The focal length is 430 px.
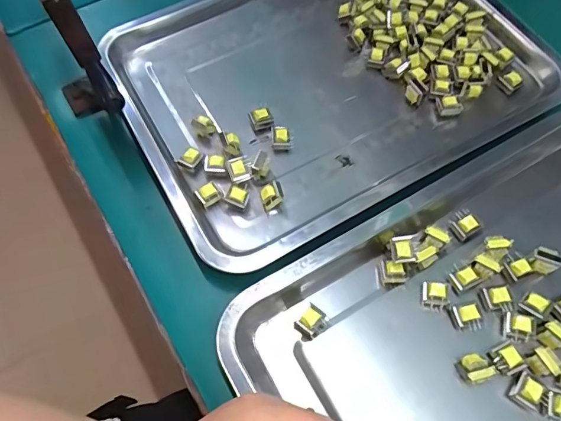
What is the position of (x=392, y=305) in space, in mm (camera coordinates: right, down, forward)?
(87, 73, 334)

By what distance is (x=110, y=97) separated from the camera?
342 millimetres

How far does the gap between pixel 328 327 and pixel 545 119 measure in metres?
0.267

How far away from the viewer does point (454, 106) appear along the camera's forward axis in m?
0.404

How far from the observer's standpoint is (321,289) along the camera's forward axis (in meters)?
0.342

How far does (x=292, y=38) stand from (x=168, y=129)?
6.65 inches

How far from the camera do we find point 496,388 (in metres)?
0.306

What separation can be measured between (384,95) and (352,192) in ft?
0.421

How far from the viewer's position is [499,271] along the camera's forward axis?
0.329m

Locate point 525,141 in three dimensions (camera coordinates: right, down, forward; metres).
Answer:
(0.214, -0.060, 0.377)

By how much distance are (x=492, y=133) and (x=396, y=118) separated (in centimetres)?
8.5

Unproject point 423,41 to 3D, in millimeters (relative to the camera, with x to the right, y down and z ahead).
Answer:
(143, -168, 432)

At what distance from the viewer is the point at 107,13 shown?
504 mm

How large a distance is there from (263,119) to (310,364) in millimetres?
216

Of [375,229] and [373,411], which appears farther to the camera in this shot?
[375,229]

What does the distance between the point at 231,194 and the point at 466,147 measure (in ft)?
0.679

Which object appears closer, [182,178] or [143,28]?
[182,178]

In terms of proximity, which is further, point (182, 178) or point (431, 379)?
point (182, 178)

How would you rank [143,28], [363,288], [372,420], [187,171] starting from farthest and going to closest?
[143,28], [187,171], [363,288], [372,420]

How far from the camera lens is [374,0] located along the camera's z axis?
0.457 meters

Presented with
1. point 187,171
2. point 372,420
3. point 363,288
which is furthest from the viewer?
point 187,171

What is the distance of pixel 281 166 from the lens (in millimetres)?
389

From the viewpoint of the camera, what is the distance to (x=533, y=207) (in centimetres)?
37.1
